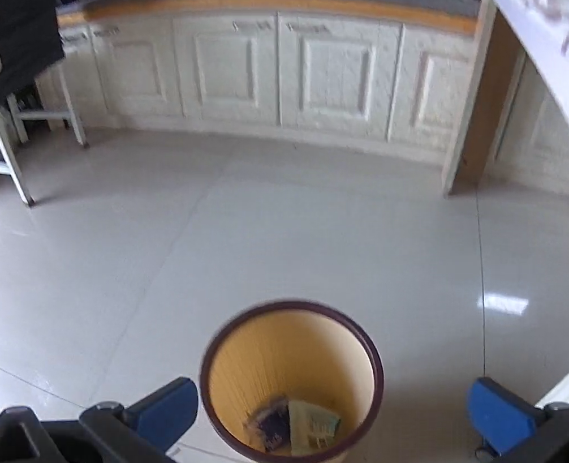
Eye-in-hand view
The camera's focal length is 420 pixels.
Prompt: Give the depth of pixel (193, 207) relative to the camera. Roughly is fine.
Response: 118 centimeters.

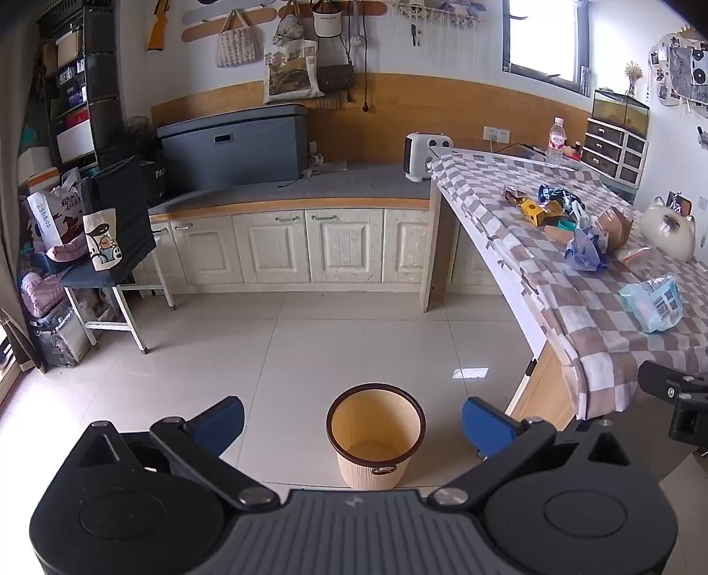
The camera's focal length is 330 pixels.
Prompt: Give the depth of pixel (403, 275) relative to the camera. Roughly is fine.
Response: 157 centimeters.

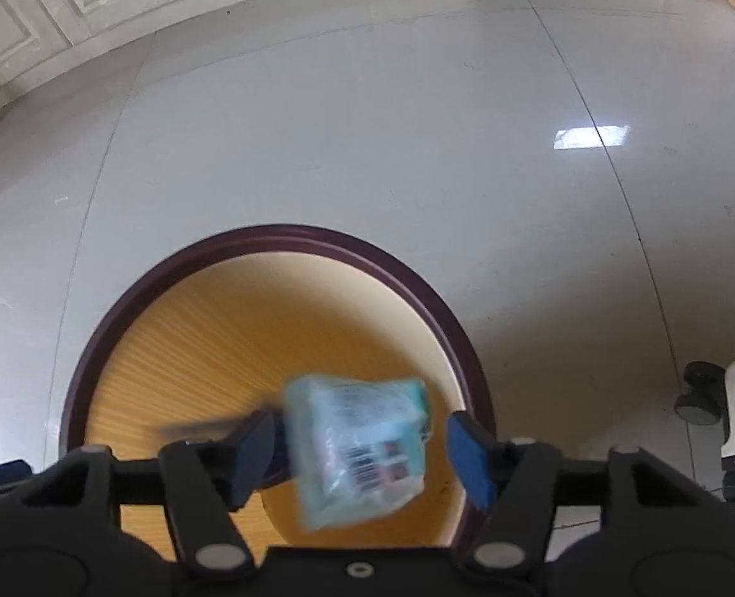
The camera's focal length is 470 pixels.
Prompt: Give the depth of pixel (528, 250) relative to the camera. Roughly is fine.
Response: 51 centimeters.

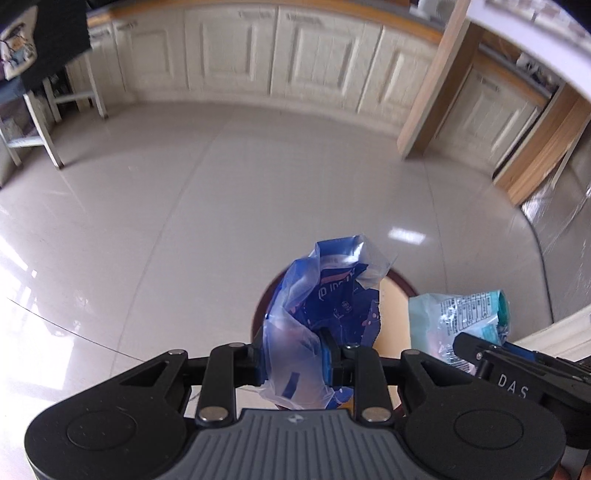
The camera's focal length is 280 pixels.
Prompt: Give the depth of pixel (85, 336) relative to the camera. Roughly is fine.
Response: 51 centimeters.

